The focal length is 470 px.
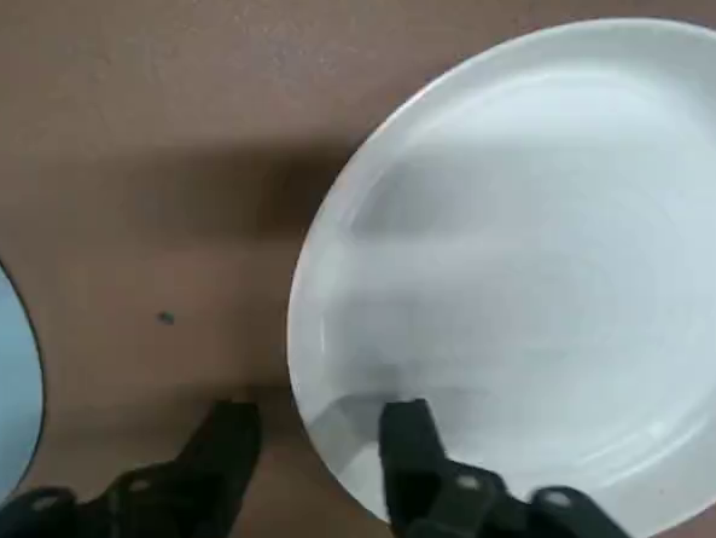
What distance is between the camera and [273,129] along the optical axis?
0.14 meters

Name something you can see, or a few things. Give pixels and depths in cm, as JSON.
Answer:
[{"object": "brown table", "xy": [178, 281], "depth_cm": 15.7}, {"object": "white plate", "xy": [529, 269], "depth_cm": 16.3}]

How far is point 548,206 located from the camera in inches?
6.17

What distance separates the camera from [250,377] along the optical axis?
0.556 ft

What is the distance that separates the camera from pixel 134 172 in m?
0.15

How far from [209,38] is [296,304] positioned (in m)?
0.08

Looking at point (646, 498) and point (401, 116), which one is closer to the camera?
point (401, 116)

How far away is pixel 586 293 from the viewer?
0.17m

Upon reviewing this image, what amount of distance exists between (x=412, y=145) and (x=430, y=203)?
0.77 inches

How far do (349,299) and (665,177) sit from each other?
11.3cm

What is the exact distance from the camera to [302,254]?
0.477 ft

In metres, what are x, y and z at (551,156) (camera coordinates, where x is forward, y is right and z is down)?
(0.152, 0.062, -0.036)

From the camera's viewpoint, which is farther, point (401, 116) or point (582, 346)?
point (582, 346)

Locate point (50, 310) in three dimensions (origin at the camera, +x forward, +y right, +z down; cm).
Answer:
(15.7, -10.5, 1.4)

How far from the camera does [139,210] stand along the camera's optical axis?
14.9cm

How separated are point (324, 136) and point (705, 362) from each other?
0.17m

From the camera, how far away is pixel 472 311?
16.6cm

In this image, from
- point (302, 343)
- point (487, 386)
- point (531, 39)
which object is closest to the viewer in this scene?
point (531, 39)
